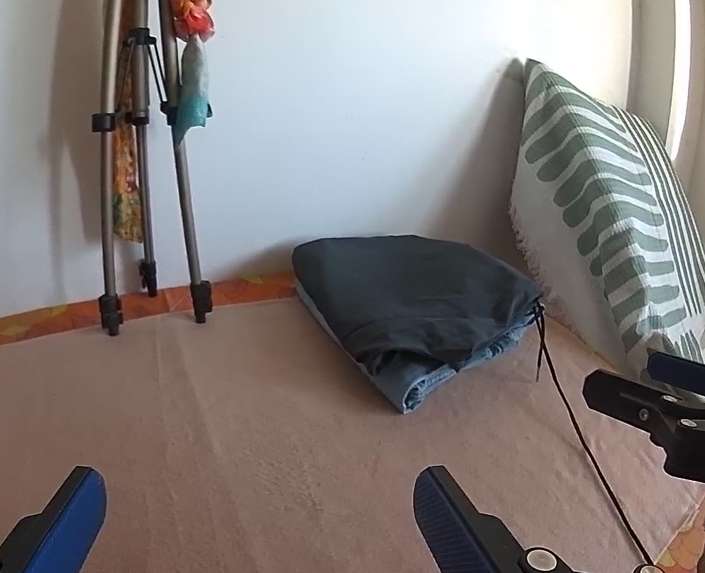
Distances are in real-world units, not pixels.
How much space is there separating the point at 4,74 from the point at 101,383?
1.191 feet

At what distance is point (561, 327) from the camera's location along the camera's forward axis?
65.7 centimetres

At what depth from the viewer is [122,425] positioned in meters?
0.322

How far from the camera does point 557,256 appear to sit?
0.688 metres

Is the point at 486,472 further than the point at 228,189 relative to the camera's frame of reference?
No

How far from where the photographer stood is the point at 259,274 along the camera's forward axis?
63.8cm

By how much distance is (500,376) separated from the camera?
499mm

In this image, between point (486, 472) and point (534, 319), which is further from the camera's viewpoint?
point (534, 319)

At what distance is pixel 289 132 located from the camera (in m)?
0.567

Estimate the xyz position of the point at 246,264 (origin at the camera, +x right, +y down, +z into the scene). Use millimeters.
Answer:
(-153, -33, 621)

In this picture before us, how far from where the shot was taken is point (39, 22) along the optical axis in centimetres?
31.5

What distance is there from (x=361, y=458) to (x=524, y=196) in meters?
0.573

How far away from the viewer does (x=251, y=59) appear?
1.621 ft

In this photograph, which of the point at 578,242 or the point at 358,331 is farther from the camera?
the point at 578,242

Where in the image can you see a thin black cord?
(586, 447)

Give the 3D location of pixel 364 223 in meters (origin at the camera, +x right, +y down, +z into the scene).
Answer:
(0.022, -0.102, 0.697)

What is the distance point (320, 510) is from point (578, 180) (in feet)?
2.123

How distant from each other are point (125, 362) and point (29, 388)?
0.347 feet

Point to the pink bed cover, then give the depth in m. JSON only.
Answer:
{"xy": [196, 484], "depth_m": 0.291}

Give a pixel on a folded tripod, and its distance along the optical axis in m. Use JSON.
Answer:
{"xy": [139, 121], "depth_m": 0.384}
